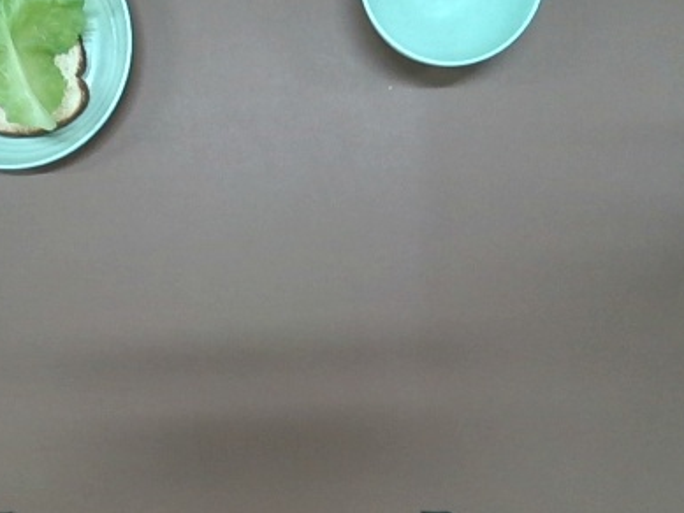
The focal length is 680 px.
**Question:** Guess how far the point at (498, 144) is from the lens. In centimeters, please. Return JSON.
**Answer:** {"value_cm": 57.2}

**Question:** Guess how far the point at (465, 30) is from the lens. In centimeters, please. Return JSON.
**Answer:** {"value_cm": 55.0}

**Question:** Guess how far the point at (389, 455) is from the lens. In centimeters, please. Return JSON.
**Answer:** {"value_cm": 58.1}

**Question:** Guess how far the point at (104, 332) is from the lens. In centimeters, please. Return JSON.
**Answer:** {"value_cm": 55.3}

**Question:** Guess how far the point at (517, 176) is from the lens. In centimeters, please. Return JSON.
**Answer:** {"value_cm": 57.5}

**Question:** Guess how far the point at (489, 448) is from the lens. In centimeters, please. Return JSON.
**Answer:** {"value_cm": 58.9}

